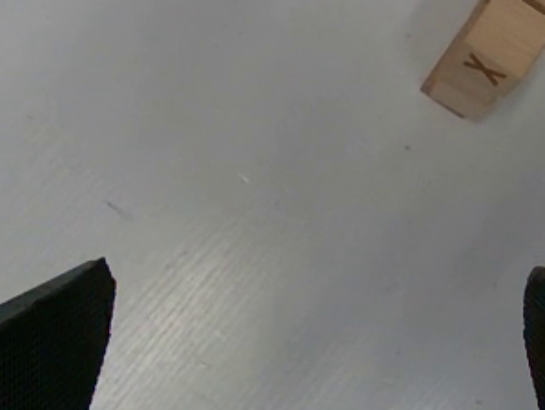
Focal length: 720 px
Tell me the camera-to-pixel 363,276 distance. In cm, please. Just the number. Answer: 38.4
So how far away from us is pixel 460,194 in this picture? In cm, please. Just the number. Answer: 38.7
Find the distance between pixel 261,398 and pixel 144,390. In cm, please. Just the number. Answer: 6.1
